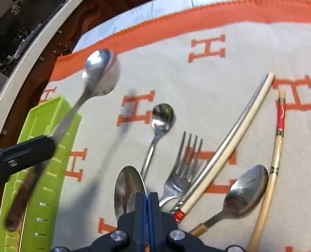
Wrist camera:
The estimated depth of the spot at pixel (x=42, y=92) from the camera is 466 millimeters.
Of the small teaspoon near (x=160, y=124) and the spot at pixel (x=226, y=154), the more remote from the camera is the small teaspoon near (x=160, y=124).
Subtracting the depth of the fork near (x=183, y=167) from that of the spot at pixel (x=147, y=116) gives 49 millimeters.
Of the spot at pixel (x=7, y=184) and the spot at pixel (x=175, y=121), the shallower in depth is the spot at pixel (x=175, y=121).
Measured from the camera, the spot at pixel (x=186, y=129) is 176 millimeters away.
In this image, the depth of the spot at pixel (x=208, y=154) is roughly 154 millimeters.
